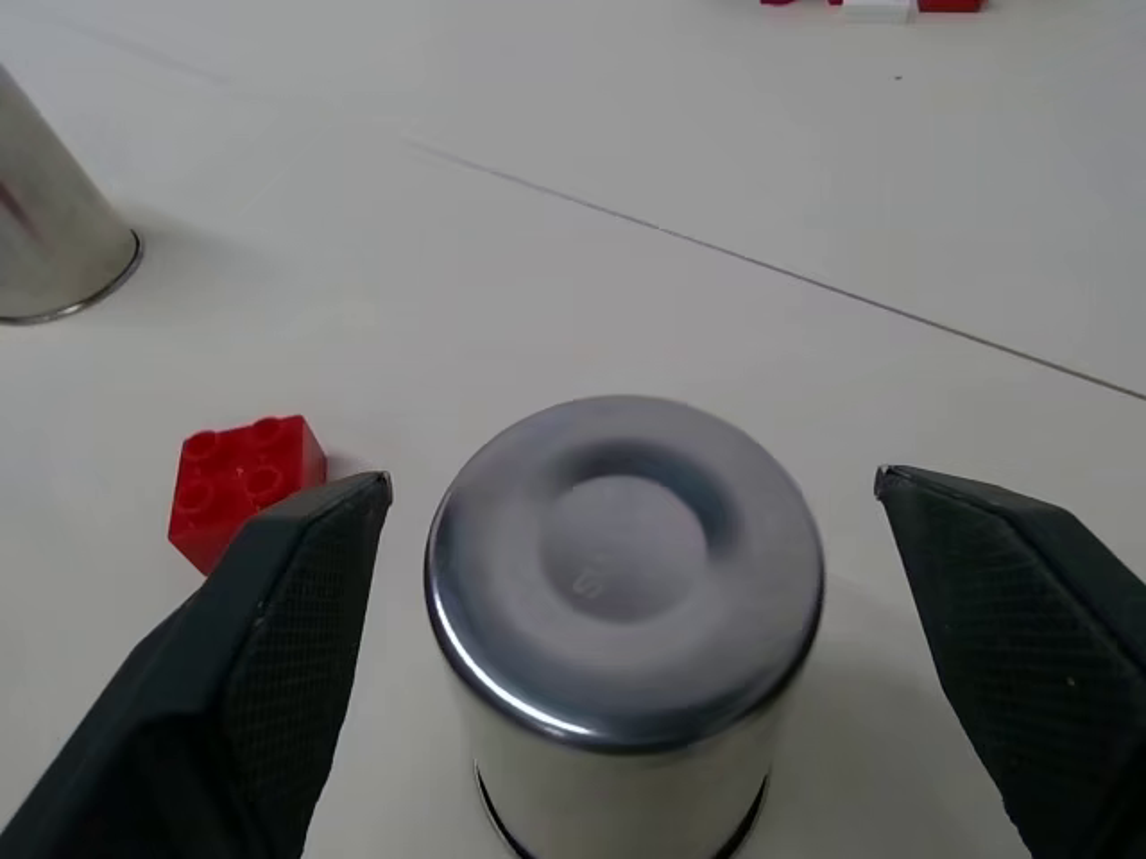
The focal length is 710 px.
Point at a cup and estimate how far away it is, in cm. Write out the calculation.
Pixel: (624, 616)
Endpoints: (434, 627), (817, 627)
Span in pixels = 817 - 434 = 383 px
True span ≈ 4.7 cm
Depth = focal length · true span / span in pixels = 710 · 4.7 / 383 = 8.7 cm
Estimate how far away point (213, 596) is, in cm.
6.6
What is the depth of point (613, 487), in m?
0.092
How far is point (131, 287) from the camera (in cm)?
24.8
